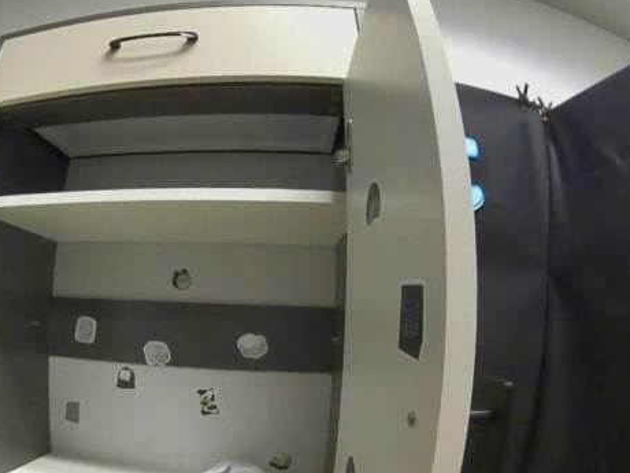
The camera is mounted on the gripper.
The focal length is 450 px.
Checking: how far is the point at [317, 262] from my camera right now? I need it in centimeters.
about 74.2 centimeters
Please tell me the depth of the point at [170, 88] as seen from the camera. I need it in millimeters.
about 498 millimeters
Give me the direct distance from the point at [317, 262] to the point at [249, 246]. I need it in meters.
about 0.118 meters
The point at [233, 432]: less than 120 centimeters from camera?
yep
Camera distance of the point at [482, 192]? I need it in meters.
about 1.115 meters
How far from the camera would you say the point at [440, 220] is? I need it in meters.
about 0.202 meters
